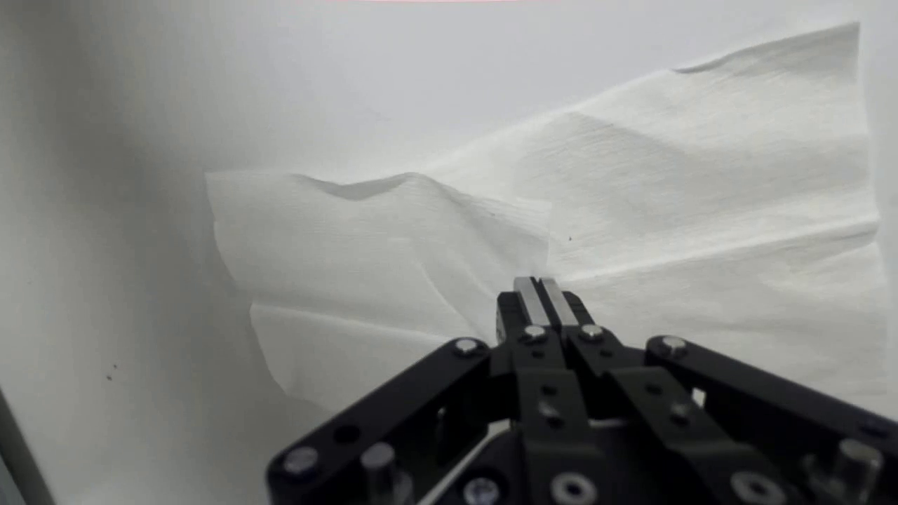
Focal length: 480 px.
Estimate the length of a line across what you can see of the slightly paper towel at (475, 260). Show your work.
Actual span: about 30.0 cm
Endpoints: (241, 286), (877, 217)
Span in pixels = sqrt((877 - 241)^2 + (286 - 217)^2) = 640 px
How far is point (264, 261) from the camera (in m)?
0.272
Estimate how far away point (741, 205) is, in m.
0.186
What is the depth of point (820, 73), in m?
0.162
